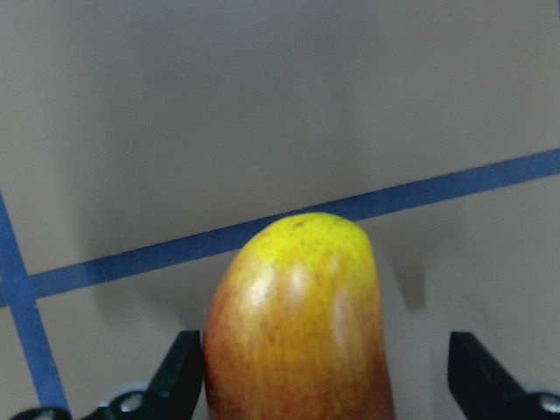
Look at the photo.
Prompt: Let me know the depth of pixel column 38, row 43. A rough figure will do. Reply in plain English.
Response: 150 mm from the camera.

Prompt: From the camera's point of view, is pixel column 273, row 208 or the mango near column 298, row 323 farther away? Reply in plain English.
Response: My answer is pixel column 273, row 208.

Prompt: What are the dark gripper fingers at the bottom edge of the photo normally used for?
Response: They are used for grasping and holding objects.

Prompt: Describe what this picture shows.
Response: A yellow and orange-red object that looks like a mango sits on a pale surface with blue lines, with dark gripper fingers on either side of it.

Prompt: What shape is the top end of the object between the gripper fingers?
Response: Rounded, like a dome

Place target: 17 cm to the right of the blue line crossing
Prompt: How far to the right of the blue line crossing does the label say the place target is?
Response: The label says the place target is 17 cm to the right of the blue line crossing.

